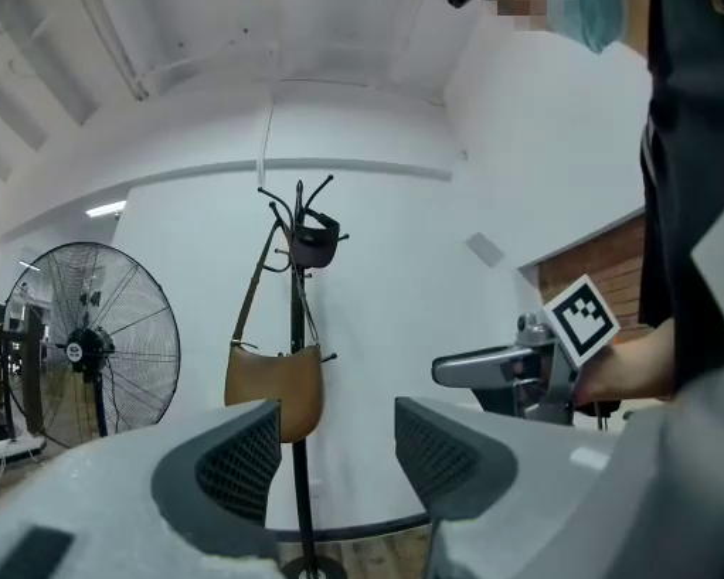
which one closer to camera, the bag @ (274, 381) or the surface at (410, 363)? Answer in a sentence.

The nearer one is the bag @ (274, 381).

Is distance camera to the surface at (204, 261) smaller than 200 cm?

yes

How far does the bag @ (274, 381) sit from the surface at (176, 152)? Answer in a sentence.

My estimate is 170.4 cm.

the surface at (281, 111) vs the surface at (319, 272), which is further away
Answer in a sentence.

The surface at (281, 111) is further.

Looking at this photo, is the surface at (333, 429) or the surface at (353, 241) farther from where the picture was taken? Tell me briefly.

the surface at (353, 241)

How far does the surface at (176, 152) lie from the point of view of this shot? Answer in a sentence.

That's 103.4 cm.

